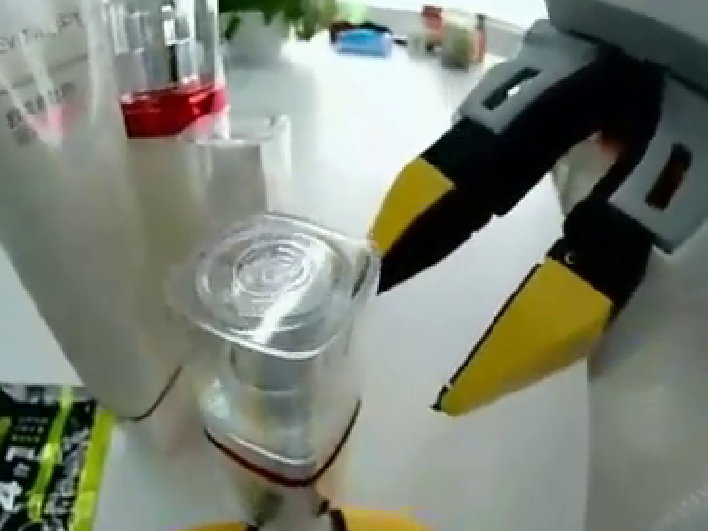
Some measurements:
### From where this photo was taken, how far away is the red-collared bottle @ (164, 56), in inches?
Around 4.2 in

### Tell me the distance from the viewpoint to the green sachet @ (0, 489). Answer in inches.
Around 4.3 in

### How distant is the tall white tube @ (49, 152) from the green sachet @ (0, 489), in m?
Around 0.157 m

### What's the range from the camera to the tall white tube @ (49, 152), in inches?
Around 2.8 in

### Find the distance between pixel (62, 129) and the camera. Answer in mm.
Around 74 mm

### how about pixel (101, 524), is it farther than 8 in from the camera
No

